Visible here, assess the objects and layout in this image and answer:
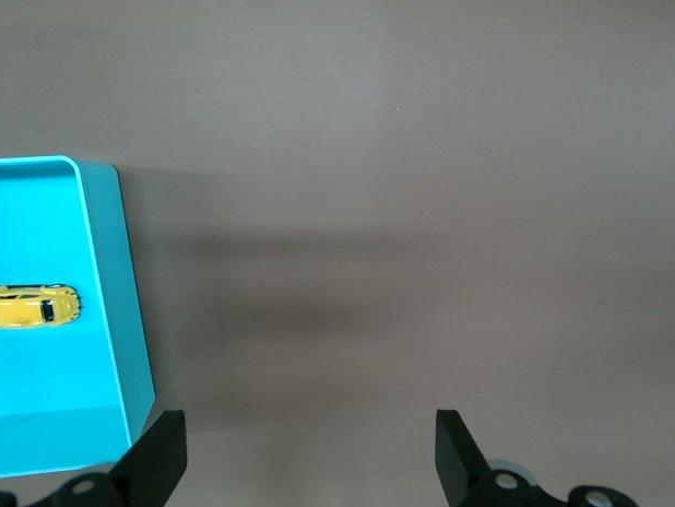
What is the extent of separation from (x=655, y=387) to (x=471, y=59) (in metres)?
0.52

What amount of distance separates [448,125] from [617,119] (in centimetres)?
20.6

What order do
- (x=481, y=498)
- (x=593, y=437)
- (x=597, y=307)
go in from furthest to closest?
(x=593, y=437) > (x=597, y=307) > (x=481, y=498)

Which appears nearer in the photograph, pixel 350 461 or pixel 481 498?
pixel 481 498

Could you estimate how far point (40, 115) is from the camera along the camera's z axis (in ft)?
1.47

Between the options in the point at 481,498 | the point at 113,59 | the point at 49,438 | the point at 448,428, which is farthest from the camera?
the point at 49,438

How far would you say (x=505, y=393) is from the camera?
576mm

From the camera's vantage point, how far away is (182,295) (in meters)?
0.51

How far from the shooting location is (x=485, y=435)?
0.59 meters

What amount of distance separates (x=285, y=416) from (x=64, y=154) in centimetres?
40.8

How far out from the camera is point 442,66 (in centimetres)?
46.8

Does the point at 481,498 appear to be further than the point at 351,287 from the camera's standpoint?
No

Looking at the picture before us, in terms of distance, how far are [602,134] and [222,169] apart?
44.8cm

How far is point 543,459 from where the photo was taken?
0.61 m

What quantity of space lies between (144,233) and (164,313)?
0.10 meters

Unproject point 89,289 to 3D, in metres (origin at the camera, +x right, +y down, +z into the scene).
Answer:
(-0.293, 0.042, 0.497)

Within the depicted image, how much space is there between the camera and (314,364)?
0.54m

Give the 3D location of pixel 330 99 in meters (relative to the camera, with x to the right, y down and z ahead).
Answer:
(-0.008, -0.169, 0.467)

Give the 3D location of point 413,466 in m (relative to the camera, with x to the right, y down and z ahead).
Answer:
(0.107, 0.301, 0.593)

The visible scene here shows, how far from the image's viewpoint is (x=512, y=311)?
54.7cm

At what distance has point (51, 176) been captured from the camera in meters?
0.46

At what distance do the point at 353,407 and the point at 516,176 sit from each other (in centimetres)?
35.9
